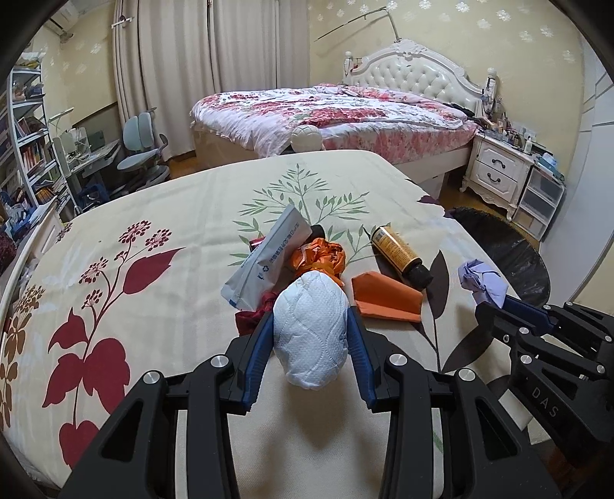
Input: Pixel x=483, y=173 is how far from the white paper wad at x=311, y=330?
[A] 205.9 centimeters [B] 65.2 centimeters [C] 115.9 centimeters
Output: A
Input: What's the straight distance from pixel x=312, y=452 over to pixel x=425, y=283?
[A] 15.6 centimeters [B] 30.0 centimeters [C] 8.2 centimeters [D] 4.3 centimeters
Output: A
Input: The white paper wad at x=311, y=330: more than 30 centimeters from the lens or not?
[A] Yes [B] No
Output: B
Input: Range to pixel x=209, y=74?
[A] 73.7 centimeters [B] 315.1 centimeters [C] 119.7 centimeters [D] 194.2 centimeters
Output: D
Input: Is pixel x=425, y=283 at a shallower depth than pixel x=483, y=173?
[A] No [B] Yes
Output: B
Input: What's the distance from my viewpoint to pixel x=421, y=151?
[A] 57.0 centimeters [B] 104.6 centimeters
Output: B
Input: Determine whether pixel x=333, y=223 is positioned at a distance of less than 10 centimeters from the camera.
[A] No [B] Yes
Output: A
